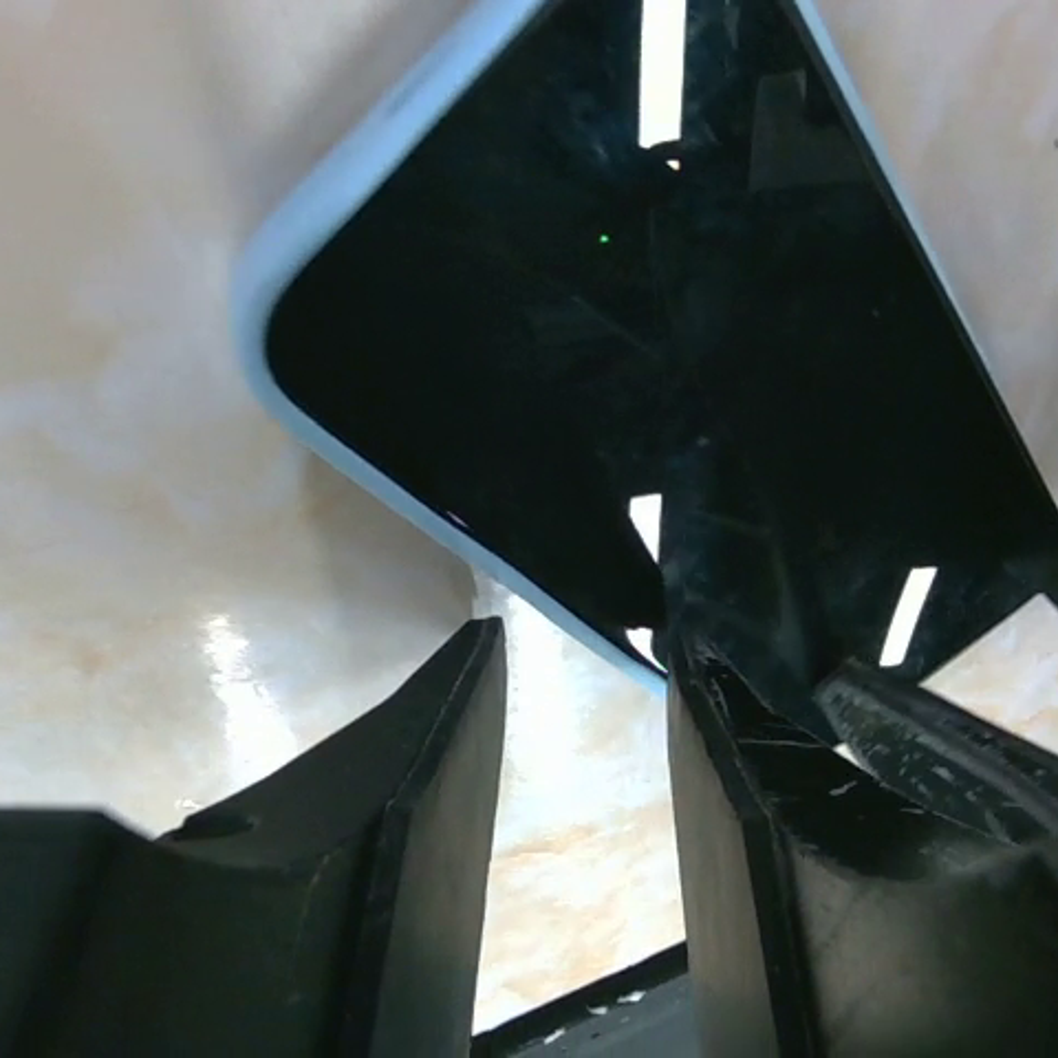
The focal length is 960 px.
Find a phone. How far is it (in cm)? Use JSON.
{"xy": [598, 303], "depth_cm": 12.4}
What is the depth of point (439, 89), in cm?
10.3
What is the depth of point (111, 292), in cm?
10.3
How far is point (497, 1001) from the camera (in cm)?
22.6
